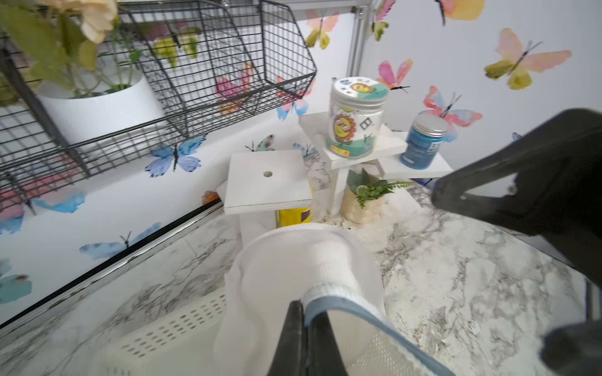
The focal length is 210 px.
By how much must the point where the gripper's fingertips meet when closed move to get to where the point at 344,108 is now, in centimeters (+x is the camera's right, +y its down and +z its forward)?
(5.6, -15.8, 19.5)

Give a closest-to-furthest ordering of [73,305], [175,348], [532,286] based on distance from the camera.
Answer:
[175,348]
[73,305]
[532,286]

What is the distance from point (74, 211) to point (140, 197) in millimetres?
96

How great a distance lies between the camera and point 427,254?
49.3 centimetres

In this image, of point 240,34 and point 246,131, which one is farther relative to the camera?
point 246,131

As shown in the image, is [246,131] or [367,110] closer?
[367,110]

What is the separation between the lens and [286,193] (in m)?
0.37

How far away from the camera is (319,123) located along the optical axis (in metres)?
0.40

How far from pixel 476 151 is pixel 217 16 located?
0.67 m

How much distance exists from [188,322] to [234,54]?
1.453 feet

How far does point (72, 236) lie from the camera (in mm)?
389

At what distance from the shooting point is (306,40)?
527mm

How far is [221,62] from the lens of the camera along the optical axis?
399 mm

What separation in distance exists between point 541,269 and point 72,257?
3.279 feet

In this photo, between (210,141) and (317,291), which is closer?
(317,291)

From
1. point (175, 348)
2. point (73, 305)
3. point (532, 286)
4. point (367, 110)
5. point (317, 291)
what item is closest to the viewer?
point (317, 291)

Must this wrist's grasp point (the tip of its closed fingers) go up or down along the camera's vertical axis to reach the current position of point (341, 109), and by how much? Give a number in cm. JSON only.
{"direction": "up", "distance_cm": 15.7}

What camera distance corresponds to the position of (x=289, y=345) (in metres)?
0.07

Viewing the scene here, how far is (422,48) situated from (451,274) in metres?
0.53

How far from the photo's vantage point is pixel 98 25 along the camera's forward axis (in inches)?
6.31

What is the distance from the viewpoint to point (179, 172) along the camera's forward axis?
1.557ft

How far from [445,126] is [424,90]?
256 millimetres

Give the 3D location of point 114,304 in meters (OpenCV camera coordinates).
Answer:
(-0.346, 0.192, 0.385)

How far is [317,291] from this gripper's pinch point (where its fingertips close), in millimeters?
11

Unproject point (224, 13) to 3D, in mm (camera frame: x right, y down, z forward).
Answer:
(-132, -278, 351)

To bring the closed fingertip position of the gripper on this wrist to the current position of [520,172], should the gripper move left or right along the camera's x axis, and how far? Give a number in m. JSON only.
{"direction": "right", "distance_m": 0.106}

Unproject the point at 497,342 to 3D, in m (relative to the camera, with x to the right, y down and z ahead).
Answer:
(0.349, 0.255, 0.380)
